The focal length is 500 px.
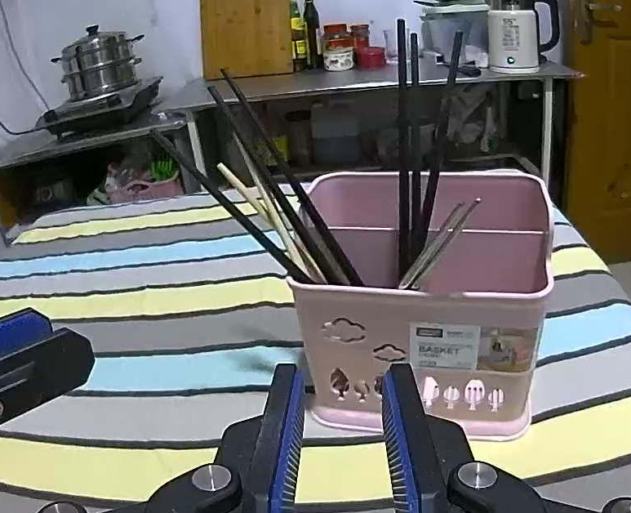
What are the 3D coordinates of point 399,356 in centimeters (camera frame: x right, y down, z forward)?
(4.8, 5.7, 28.0)

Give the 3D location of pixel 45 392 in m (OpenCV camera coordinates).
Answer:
(-0.081, 0.040, 0.130)

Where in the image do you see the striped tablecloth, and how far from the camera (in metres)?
[147,278], 0.525 metres

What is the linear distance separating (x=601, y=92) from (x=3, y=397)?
1633 mm

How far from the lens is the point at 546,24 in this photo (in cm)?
118.6

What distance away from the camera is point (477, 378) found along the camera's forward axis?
0.899ft

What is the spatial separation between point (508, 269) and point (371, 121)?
4.733 feet

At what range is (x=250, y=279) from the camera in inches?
19.47

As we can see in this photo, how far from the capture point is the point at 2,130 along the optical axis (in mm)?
1428

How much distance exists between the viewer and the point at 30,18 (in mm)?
1526

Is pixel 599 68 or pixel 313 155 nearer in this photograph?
pixel 599 68

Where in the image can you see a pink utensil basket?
[359,315]

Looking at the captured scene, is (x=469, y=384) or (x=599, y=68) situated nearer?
(x=469, y=384)

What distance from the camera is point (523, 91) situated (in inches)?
61.35

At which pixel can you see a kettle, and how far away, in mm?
(518, 29), 1154 mm

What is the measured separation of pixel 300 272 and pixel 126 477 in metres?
0.18

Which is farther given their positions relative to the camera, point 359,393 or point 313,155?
point 313,155

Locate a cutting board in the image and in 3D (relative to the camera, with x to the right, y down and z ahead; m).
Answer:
(245, 13), at (-0.238, -0.801, 1.517)

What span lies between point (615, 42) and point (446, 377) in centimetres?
145.7

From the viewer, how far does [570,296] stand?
1.301 feet

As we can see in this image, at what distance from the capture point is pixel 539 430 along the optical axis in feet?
0.94
